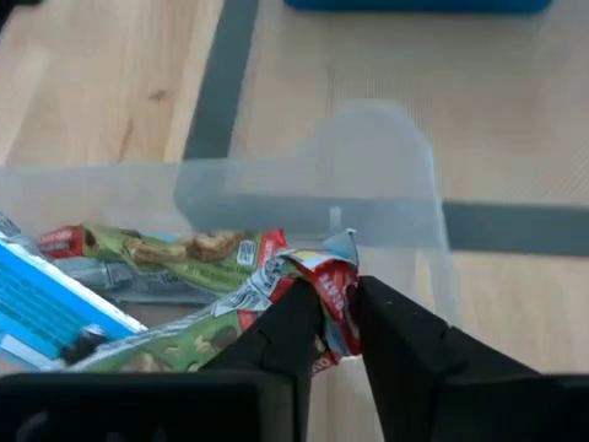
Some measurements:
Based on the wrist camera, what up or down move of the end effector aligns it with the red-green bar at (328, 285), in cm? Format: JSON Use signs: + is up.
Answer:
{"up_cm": 0.6}
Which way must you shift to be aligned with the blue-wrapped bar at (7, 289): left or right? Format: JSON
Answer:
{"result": "left"}
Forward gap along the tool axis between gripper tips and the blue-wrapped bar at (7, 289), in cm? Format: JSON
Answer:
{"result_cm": 2.9}
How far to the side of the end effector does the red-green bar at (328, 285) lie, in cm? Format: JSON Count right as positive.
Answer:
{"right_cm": -0.3}
